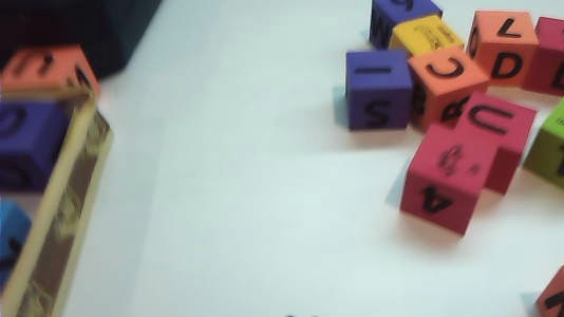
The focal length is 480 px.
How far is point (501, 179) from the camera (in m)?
0.36
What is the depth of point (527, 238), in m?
0.34
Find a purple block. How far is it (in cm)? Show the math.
Pixel: (378, 91)
Edge pixels: (379, 51), (379, 128)
Span in pixels = 128 - 51 = 77 px
Real span ~ 6.5 cm
Depth = focal length * real span / span in pixels = 480 * 6.5 / 77 = 40.5 cm
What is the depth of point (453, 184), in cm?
31.5
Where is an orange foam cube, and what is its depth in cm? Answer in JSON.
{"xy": [59, 67], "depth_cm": 38.5}
